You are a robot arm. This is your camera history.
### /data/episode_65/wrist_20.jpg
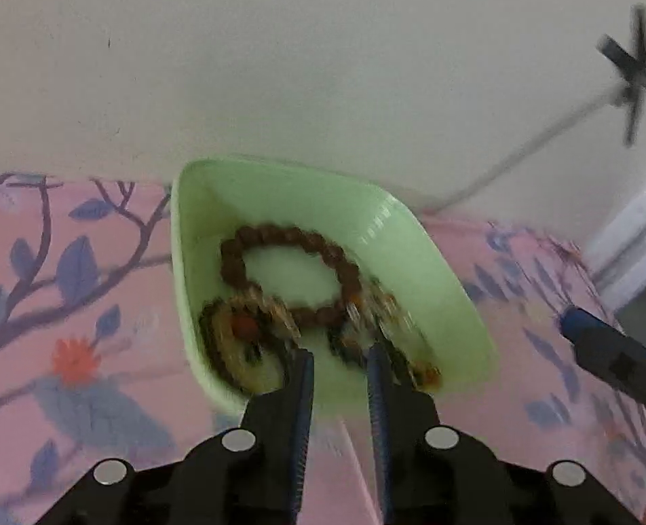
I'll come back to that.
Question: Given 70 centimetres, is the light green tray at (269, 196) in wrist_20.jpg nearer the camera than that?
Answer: Yes.

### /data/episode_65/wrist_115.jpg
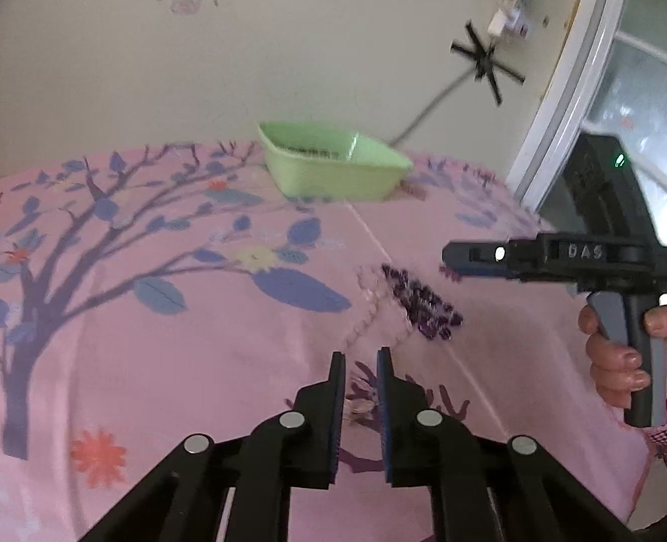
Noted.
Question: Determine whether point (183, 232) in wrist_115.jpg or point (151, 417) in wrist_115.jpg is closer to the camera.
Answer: Point (151, 417) in wrist_115.jpg.

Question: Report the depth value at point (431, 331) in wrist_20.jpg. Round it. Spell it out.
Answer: Twenty-seven centimetres.

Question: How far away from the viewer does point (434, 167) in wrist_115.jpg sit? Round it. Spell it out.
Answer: Fifty-six centimetres.

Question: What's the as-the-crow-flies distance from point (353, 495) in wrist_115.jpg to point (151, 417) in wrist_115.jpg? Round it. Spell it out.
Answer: Ten centimetres.

